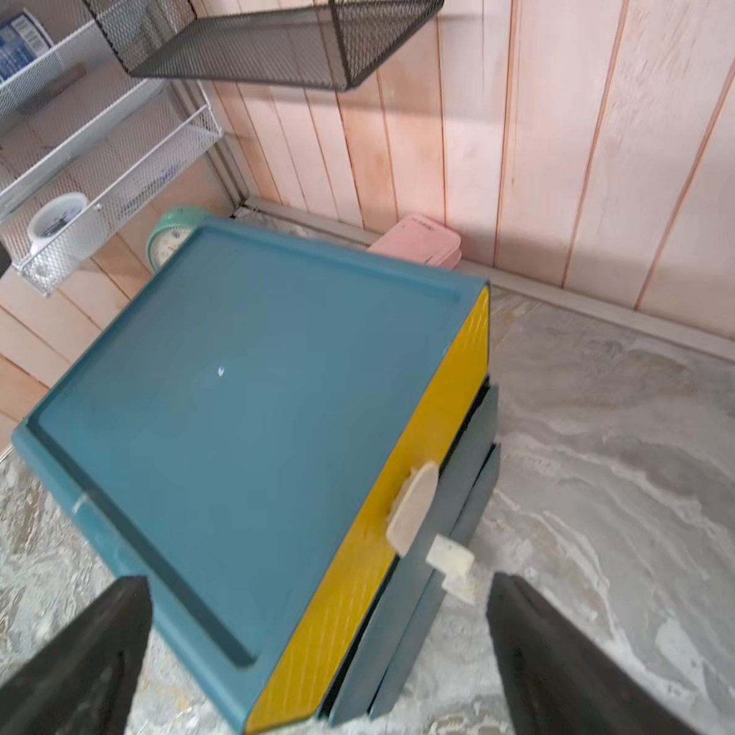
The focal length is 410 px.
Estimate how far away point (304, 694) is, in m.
0.164
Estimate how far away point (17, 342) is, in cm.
60.3
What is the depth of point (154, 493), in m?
0.189
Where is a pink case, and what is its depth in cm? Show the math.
Location: (416, 241)
Edge pixels: (387, 232), (460, 248)
Apparent size = sqrt((460 - 387)^2 + (248 - 232)^2) = 75 px
Actual size ≈ 9.6 cm
Distance from the camera = focal length * actual size / apparent size = 410 * 9.6 / 75 = 52.5 cm
